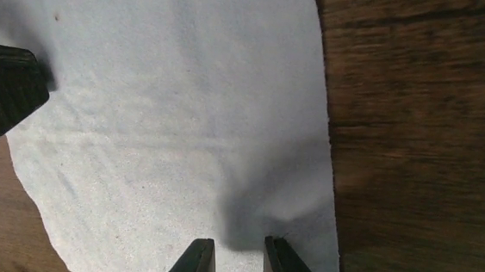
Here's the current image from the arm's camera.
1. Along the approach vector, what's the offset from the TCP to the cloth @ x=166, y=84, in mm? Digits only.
16
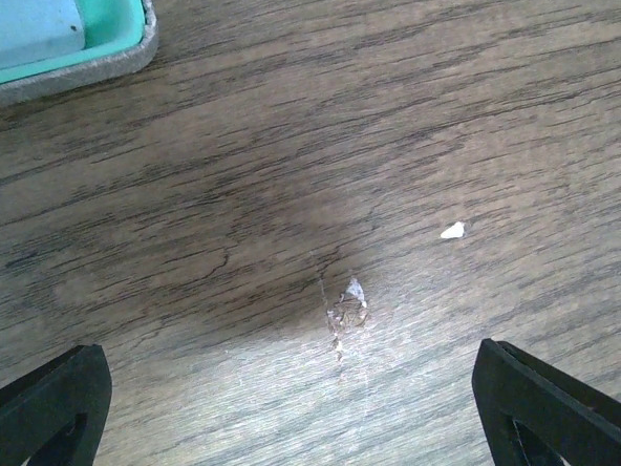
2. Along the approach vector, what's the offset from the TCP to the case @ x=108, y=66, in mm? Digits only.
28
